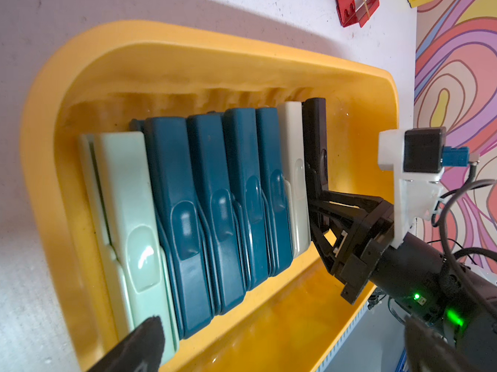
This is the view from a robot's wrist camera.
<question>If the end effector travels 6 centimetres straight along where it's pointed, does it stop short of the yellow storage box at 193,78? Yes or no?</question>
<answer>yes</answer>
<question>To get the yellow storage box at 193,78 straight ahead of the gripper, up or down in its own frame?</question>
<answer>up</answer>
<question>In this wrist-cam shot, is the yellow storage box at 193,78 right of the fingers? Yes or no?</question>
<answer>no</answer>
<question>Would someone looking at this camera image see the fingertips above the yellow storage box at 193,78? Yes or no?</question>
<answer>no</answer>
